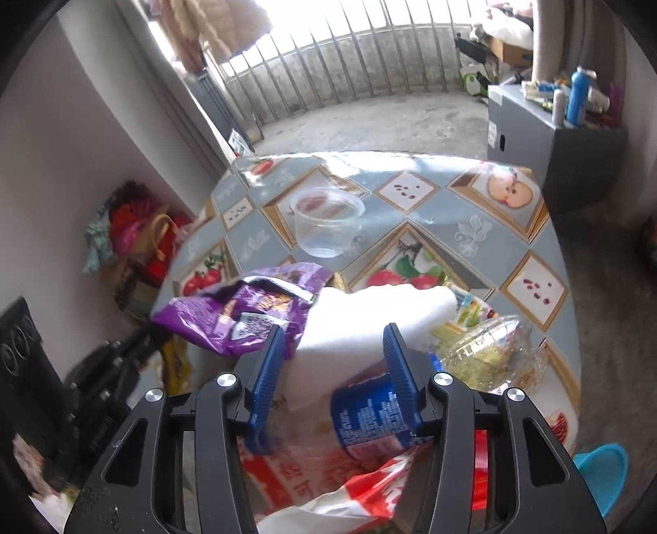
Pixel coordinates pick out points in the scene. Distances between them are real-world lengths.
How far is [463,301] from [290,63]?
6.724ft

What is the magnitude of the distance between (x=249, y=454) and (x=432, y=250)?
263 millimetres

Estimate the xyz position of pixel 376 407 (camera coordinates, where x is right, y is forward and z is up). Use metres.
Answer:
(0.024, 0.131, -0.080)

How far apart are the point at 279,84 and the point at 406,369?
2170 mm

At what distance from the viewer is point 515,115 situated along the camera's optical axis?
0.534 metres

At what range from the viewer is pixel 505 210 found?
0.234 meters

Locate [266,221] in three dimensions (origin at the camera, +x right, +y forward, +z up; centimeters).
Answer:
(-9.7, 34.6, 7.0)

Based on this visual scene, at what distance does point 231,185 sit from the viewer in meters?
0.450

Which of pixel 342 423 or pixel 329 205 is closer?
pixel 342 423

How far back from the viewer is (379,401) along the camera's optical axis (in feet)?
0.435

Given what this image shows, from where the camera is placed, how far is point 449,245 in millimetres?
234

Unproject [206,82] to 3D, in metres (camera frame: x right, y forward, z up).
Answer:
(-0.693, 0.954, 1.011)

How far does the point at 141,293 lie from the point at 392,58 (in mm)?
2113

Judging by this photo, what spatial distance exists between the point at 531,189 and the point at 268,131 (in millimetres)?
2009

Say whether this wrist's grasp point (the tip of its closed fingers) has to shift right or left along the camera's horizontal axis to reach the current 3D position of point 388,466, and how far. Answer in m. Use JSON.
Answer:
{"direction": "right", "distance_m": 0.029}

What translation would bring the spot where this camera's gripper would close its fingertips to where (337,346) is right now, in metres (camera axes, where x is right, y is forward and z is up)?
(0.000, 0.016, -0.008)

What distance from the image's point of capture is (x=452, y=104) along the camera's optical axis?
127.3 cm

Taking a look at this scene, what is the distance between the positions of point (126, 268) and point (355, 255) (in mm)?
1091

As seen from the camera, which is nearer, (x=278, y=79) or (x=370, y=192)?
(x=370, y=192)

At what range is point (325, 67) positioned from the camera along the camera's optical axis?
56.53 inches

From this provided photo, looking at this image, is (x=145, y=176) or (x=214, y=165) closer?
(x=145, y=176)

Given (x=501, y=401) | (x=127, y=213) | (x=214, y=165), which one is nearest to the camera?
(x=501, y=401)

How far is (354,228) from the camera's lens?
0.285 meters

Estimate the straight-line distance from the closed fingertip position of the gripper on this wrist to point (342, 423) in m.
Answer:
0.057

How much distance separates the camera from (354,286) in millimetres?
244

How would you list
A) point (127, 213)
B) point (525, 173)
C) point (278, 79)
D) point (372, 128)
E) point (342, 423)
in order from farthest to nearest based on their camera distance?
point (278, 79) → point (372, 128) → point (127, 213) → point (525, 173) → point (342, 423)

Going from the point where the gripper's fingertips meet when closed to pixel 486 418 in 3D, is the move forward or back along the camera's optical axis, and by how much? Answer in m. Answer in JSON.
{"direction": "back", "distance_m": 0.070}
